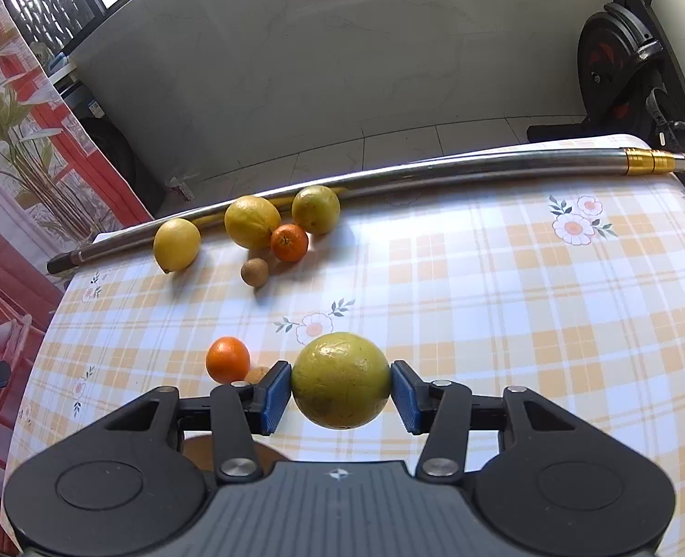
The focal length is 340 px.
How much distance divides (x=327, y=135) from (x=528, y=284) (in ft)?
4.214

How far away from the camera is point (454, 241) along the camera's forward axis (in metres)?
0.279

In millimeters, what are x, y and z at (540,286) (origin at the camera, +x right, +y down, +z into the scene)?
(149, 5, 228)

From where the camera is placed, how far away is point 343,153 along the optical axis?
1.315m

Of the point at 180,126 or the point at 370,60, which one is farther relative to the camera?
the point at 180,126

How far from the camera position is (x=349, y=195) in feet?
1.120

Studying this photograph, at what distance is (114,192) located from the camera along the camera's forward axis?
0.838 meters

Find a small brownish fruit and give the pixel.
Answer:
[257,373]

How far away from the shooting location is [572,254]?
0.764 ft

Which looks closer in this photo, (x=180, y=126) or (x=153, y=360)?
(x=153, y=360)

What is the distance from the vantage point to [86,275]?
46.9 centimetres

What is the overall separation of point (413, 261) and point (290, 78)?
3.850 feet

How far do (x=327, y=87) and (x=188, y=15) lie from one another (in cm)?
63.5

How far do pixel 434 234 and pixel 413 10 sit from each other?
1.059m

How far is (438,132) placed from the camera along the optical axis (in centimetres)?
121.5

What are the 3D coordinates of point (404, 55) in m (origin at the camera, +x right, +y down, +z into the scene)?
(0.223, -0.796, 1.028)

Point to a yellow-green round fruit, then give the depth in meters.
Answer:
[340, 380], 0.125 meters

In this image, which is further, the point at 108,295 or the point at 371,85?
the point at 371,85

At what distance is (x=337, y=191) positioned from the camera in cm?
34.1
